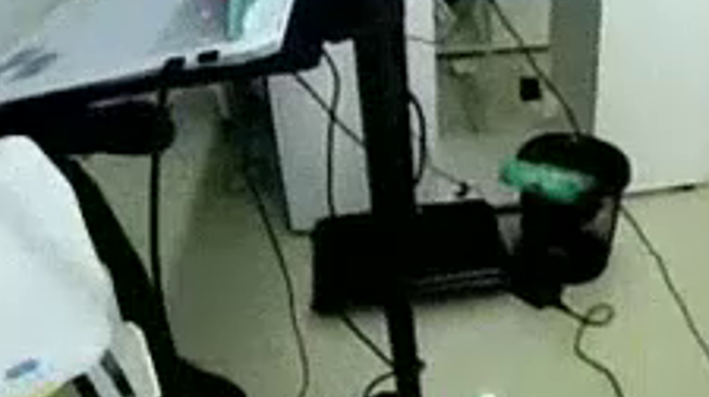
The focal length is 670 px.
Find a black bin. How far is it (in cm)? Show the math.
Position in the image: (562, 234)
Endpoints: (573, 133), (573, 281)
Apparent span = 281 − 133 = 148 px
Physical span ≈ 34.7 cm
Distance from the camera = focal length × physical span ÷ apparent span = 670 × 34.7 ÷ 148 = 157.1 cm
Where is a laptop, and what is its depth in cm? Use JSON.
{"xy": [212, 11], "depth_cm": 48.8}
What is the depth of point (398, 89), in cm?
66.9
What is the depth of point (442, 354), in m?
1.370
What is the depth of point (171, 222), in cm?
182.6
